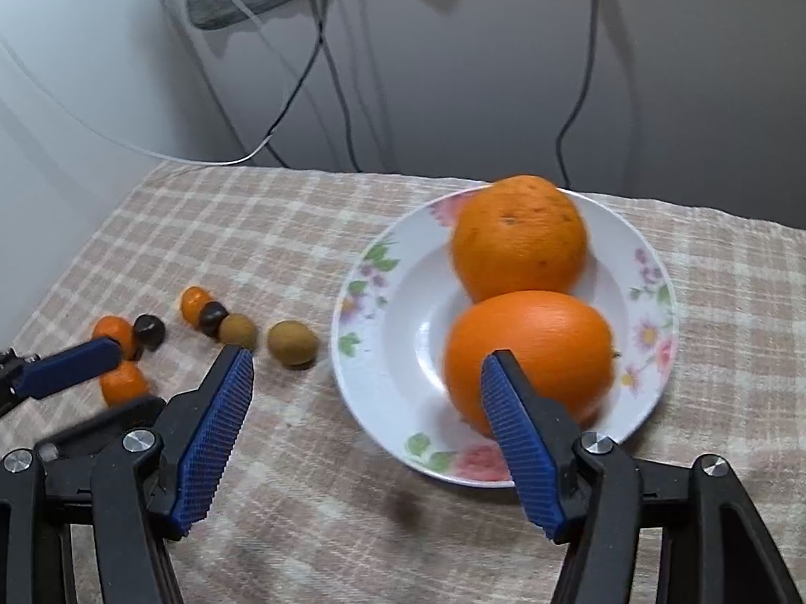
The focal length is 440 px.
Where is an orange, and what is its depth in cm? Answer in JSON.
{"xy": [520, 235], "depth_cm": 19.5}
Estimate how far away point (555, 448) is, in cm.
7.3
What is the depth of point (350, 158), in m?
0.572
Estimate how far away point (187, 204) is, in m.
0.417
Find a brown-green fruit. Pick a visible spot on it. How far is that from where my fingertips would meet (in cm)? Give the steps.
Where the fingertips would meet: at (367, 364), depth ≈ 12.9 cm
Brown-green fruit: at (291, 341), depth ≈ 24.3 cm
Forward = object depth − fingertip depth = 24.3 − 12.9 = 11.4 cm
Right of the fingertips ≈ -4.2 cm
Down from the fingertips ≈ 1.9 cm
Straight-line distance = √(forward² + right² + down²) = √(11.4² + (-4.2)² + 1.9²) = 12.3 cm
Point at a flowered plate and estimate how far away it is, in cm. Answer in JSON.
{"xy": [401, 296], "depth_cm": 24.8}
